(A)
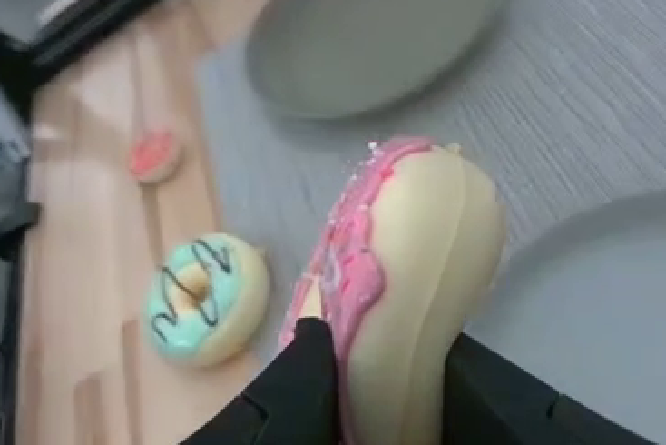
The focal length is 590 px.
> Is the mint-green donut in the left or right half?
left
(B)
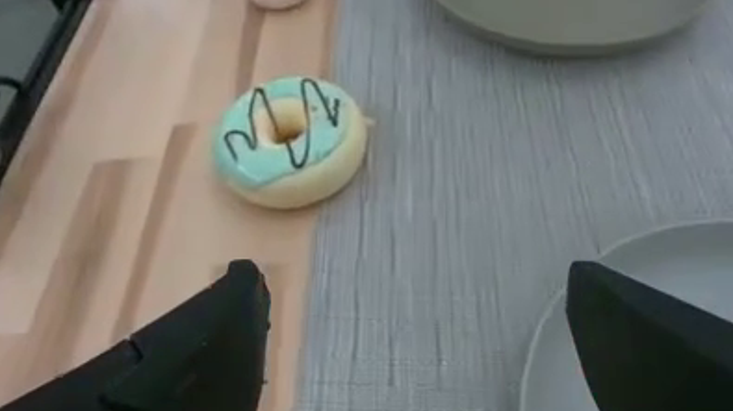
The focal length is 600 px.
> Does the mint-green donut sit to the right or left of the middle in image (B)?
left
